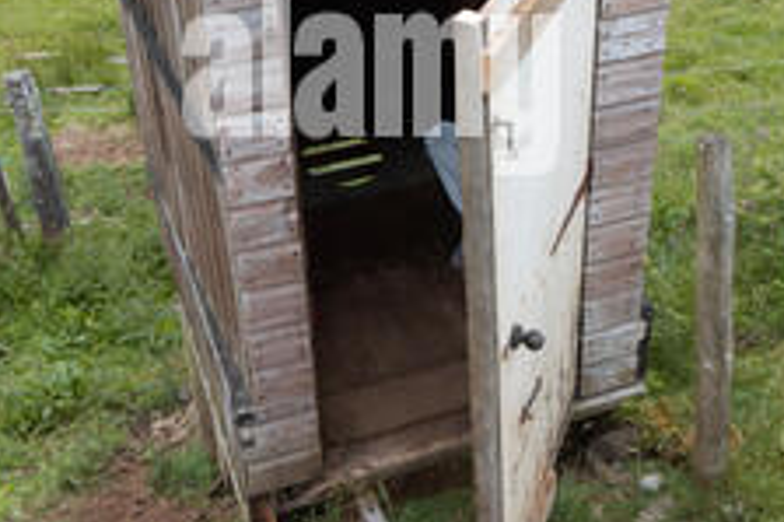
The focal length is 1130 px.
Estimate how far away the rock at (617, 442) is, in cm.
589.5
